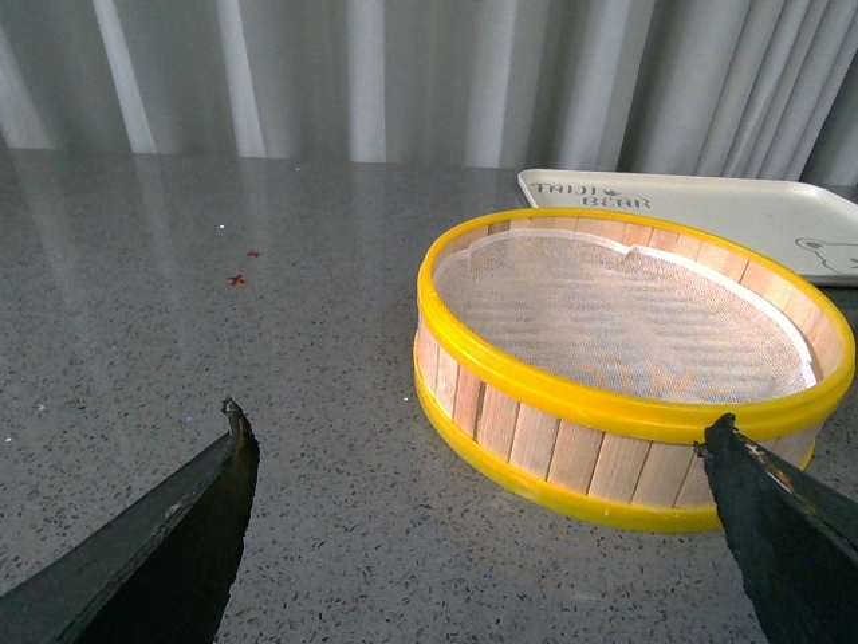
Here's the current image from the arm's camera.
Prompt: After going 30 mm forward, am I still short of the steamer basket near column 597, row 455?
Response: Yes.

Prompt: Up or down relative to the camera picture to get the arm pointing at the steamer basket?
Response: Down.

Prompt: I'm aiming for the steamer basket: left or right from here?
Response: Right.

